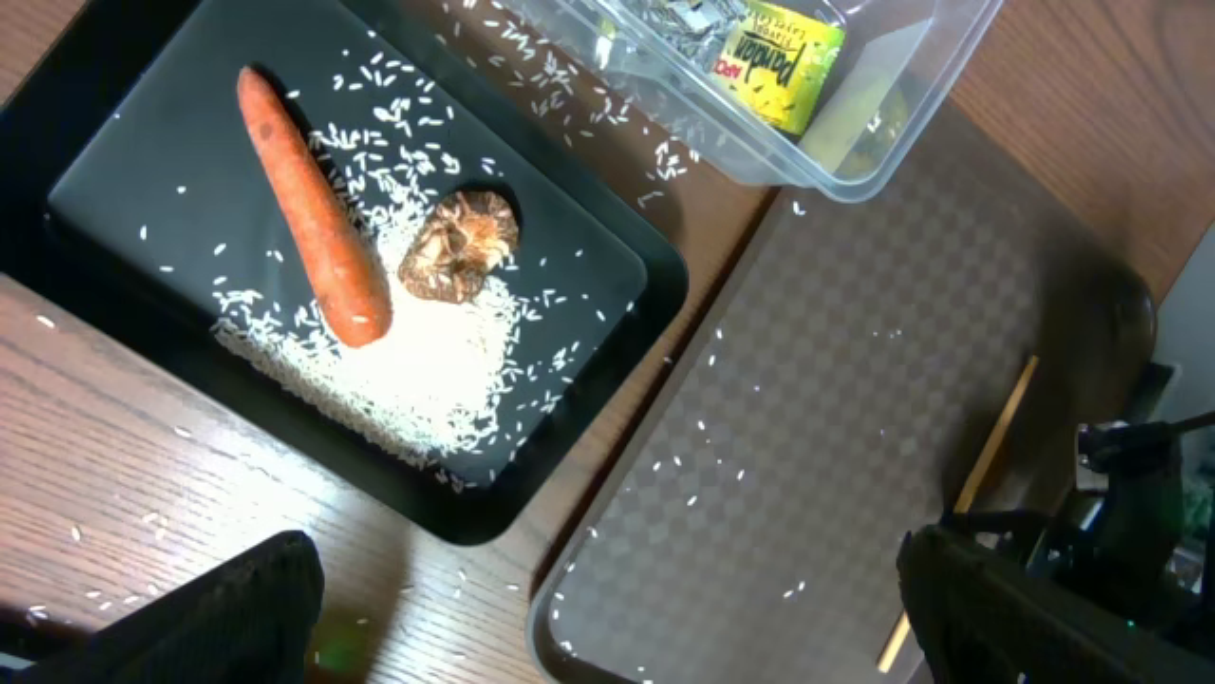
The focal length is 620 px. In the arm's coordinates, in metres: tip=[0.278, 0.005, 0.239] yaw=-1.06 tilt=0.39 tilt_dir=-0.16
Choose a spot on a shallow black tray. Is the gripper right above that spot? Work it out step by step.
Shallow black tray: pixel (120, 120)
Going straight down, the gripper lands at: (496, 337)
Error right in the picture: about -0.168 m
Error up in the picture: about 0.103 m
Picture right, in the arm's axes = (cos(yaw), sin(yaw)) = (cos(-1.06), sin(-1.06)) = (0.489, -0.872)
Picture up, in the arm's axes = (-sin(yaw), cos(yaw)) = (0.872, 0.489)
Move = error right * picture right + error up * picture up = -0.168 * (0.489, -0.872) + 0.103 * (0.872, 0.489) = (0.008, 0.197) m
Goal = tip + move = (0.278, 0.005) + (0.008, 0.197) = (0.286, 0.202) m
Distance to move = sqrt(0.008^2 + 0.197^2) = 0.197 m
Lined up (within 0.02 m)? 0.197 >= 0.02, so no
